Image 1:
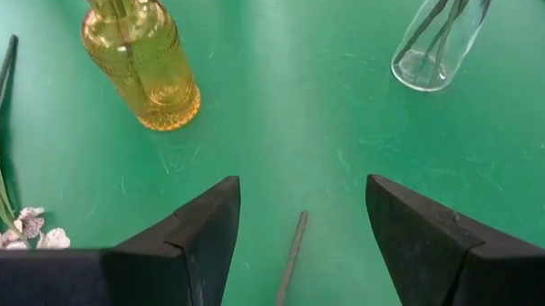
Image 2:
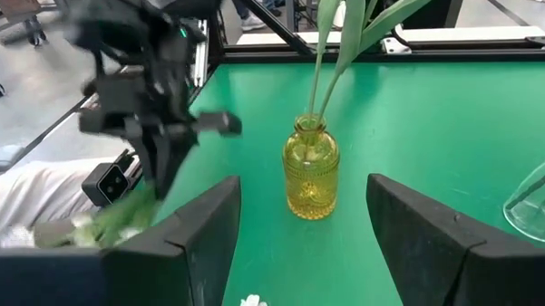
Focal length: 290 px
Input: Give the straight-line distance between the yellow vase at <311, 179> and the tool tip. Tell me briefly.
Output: Roughly 21.4 cm.
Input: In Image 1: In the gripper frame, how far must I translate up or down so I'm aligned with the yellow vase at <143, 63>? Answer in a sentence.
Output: Shift 3.6 cm up to line up.
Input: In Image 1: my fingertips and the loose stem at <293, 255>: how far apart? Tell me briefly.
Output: Close to 11.8 cm.
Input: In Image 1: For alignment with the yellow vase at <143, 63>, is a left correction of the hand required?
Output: Yep.
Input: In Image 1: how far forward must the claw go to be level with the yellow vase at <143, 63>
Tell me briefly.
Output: 11.5 cm.
